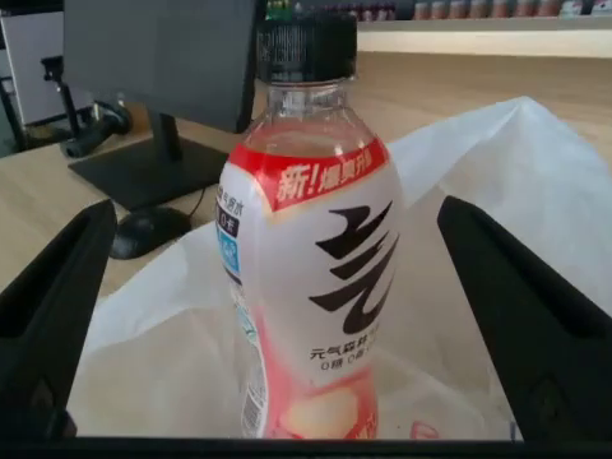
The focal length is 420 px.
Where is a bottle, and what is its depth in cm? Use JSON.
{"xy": [309, 190], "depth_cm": 11.3}
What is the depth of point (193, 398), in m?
0.235
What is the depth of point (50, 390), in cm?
8.0
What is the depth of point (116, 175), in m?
0.618
